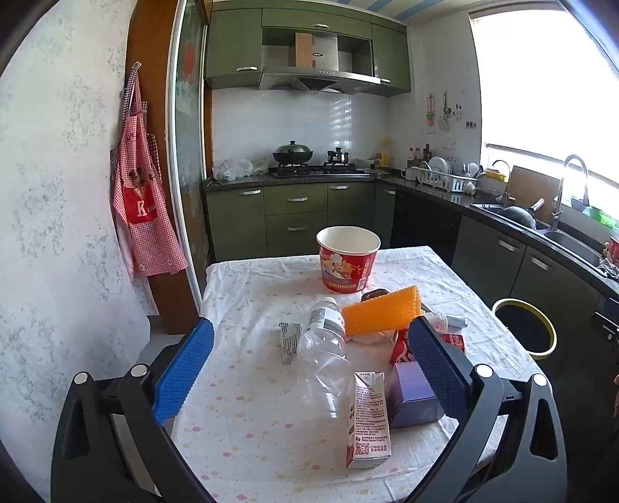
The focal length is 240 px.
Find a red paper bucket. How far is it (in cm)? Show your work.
Position in the image: (348, 257)
Edge pixels: (320, 263), (375, 255)
Size in pixels = sqrt((375 - 320)**2 + (263 - 255)**2) = 56 px
Real size ~ 11.4 cm
Depth = focal length * real size / size in pixels = 240 * 11.4 / 56 = 48.9 cm
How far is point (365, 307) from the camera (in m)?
0.374
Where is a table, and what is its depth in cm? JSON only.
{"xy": [248, 437], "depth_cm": 21.8}
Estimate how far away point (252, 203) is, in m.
1.592
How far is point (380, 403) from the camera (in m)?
0.217
